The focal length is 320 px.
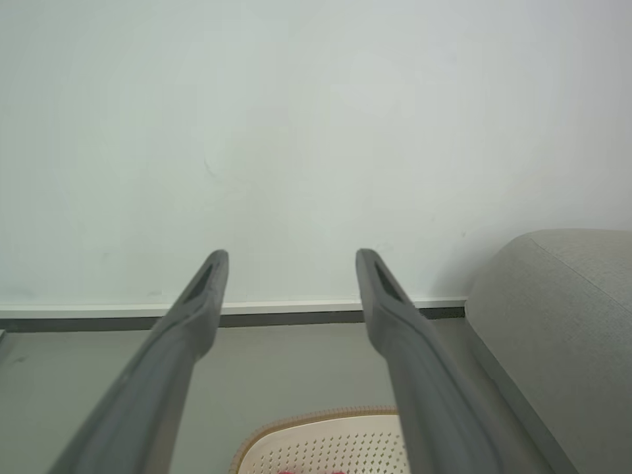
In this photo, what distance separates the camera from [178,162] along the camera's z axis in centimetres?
52.1

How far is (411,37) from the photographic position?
0.523 meters

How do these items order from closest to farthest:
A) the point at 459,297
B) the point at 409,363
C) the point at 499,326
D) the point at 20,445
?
the point at 409,363 < the point at 20,445 < the point at 499,326 < the point at 459,297

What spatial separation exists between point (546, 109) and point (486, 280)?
0.345m

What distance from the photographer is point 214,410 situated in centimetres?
54.3

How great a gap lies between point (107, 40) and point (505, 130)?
68.5cm

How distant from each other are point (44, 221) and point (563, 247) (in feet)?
2.945

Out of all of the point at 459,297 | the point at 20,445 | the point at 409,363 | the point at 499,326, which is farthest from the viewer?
the point at 459,297

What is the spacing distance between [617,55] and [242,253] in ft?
2.612

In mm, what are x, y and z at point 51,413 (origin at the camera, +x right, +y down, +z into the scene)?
(-443, 297, 474)

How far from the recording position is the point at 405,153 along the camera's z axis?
24.12 inches

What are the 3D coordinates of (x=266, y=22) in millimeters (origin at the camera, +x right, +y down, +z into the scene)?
(-71, -310, 465)

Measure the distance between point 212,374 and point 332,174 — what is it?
451 millimetres

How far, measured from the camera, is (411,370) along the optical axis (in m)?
0.078

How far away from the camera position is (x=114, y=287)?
1.947ft

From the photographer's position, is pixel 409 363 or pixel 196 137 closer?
pixel 409 363

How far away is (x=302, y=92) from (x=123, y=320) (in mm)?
571

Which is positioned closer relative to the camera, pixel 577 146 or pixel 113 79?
pixel 113 79

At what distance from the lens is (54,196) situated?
491mm

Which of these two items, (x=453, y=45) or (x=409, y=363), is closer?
(x=409, y=363)

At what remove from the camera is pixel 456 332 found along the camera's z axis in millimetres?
813

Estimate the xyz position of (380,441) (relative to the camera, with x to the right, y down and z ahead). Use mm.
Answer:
(97, 305, 469)

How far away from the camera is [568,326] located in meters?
0.502
